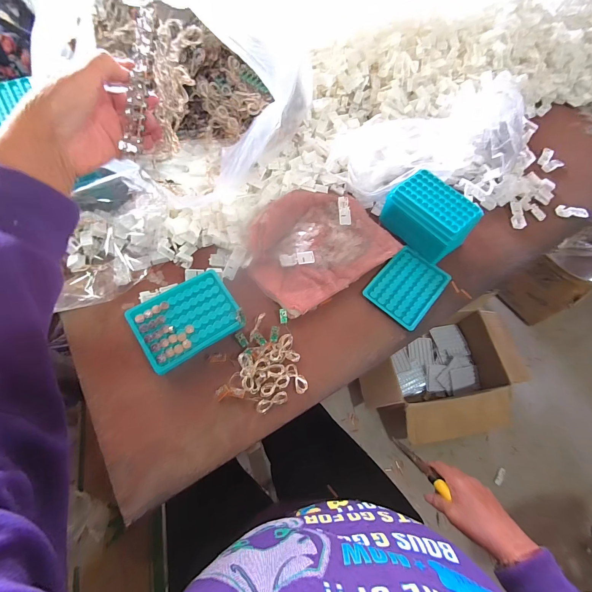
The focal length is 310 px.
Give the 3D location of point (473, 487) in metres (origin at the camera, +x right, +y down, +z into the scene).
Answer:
(0.235, 0.255, 0.406)

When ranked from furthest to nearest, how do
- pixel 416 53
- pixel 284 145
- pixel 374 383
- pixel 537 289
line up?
pixel 537 289 > pixel 374 383 > pixel 416 53 > pixel 284 145

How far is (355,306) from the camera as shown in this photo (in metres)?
0.480

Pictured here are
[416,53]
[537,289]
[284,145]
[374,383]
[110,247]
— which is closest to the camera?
[110,247]

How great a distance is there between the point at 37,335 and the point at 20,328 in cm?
1.2

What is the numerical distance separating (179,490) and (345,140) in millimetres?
617

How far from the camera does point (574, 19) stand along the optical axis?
2.519ft

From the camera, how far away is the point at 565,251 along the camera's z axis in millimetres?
1228

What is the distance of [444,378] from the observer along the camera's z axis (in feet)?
3.654

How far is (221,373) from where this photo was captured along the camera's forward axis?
1.362 ft

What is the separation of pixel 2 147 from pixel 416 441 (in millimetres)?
1111

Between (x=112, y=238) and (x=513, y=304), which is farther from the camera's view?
(x=513, y=304)

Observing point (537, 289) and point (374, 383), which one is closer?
point (374, 383)

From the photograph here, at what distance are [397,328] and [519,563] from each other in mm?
289

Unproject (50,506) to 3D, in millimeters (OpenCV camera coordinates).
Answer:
(-173, 149, 216)

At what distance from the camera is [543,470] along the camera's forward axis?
3.698 ft

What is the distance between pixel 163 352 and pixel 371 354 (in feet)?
0.939

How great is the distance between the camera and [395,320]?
0.469 m

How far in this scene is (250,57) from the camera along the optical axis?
31.1 cm

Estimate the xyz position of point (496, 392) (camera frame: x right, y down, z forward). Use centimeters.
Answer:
(67.2, 32.2, 102.5)

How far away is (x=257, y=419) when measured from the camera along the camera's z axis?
1.306 feet

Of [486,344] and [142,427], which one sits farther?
[486,344]

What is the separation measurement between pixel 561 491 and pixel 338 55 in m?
1.557
